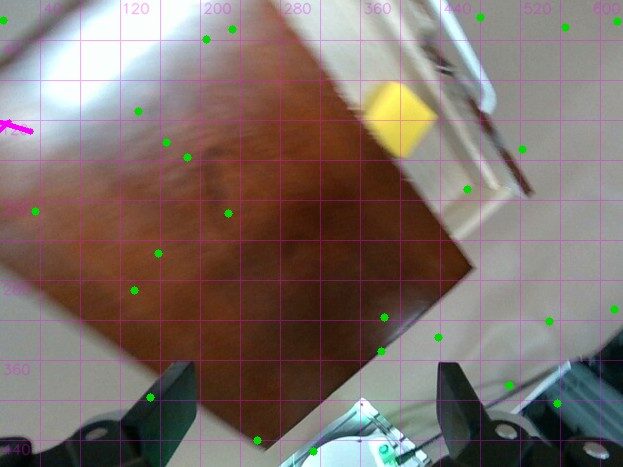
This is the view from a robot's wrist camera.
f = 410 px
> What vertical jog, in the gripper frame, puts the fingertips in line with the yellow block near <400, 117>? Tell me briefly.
About 5.2 in up.
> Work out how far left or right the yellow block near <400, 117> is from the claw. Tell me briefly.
2.4 in right, roughly.
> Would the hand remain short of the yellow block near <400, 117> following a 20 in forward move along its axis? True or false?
false
